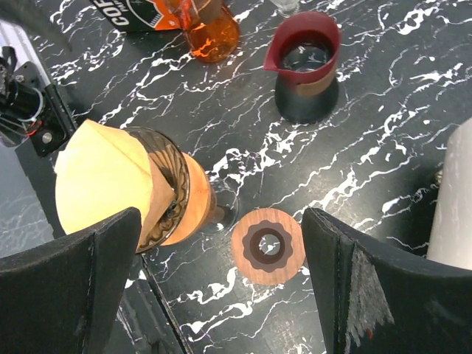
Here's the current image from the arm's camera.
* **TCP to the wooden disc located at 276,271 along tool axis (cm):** 6.3
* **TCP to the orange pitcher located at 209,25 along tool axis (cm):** 34.4
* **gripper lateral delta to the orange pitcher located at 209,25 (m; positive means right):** -0.025
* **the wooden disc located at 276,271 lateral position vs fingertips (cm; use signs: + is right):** 6.0
